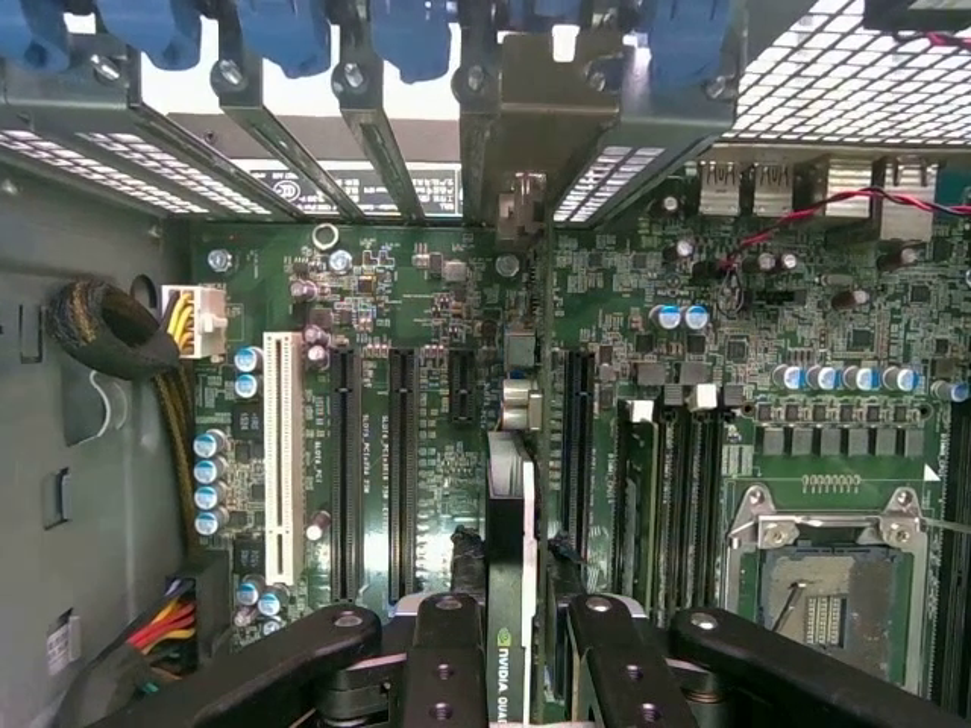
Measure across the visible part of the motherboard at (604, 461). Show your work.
Actual size ≈ 27.0 cm
Edge pixels: (198, 473), (949, 452)
Size in the image = √((949 − 198)² + (473 − 452)²) = 751 px
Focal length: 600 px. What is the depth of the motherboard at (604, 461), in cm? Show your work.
Depth = focal length × actual size / size in the image = 600 × 27.0 / 751 = 21.6 cm
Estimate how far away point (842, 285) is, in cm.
21.3
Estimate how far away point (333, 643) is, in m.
0.091
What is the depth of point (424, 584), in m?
0.216
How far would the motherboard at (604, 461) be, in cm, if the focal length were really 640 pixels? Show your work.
Depth = focal length × actual size / size in the image = 640 × 27.0 / 751 = 23.0 cm
